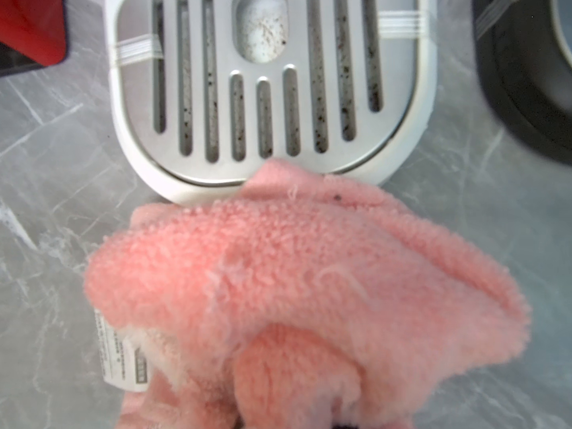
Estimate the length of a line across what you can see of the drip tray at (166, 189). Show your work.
True size ≈ 12.1 cm
Edges: (110, 98), (434, 98)
Size in pixels = 434 − 110 = 324 px
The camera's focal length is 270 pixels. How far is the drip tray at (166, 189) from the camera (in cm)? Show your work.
Distance = focal length × true size ÷ size in pixels = 270 × 12.1 ÷ 324 = 10.1 cm
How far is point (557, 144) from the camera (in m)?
0.098
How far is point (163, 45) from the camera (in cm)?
10.3
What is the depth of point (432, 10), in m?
0.100
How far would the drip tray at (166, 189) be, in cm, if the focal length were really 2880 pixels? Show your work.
Distance = focal length × true size ÷ size in pixels = 2880 × 12.1 ÷ 324 = 107.6 cm
